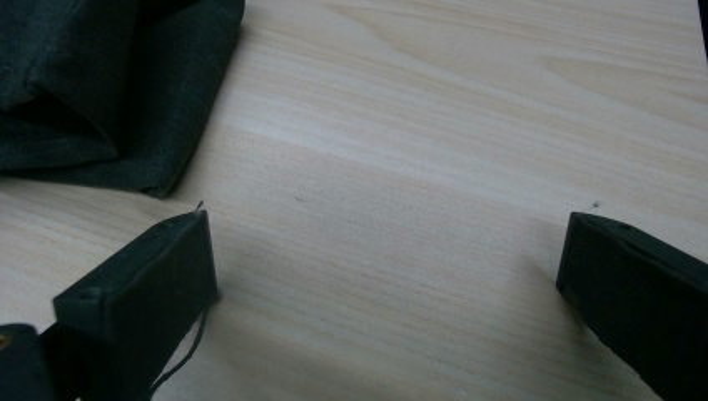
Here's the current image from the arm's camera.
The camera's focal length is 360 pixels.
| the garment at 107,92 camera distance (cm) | 12.6 |
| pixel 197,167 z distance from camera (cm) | 13.4 |
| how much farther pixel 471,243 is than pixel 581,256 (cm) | 3.8 |
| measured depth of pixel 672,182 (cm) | 13.0 |
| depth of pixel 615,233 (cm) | 7.5 |
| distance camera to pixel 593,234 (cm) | 7.9 |
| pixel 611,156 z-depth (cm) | 13.5 |
